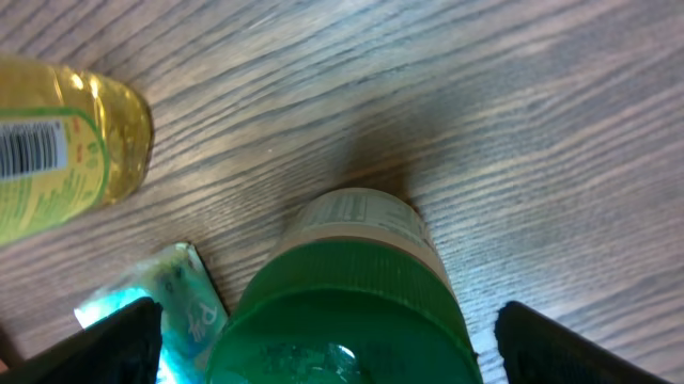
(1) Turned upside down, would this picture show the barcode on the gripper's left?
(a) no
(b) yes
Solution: (a) no
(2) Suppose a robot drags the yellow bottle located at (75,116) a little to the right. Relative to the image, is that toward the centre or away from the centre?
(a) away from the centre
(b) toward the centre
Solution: (b) toward the centre
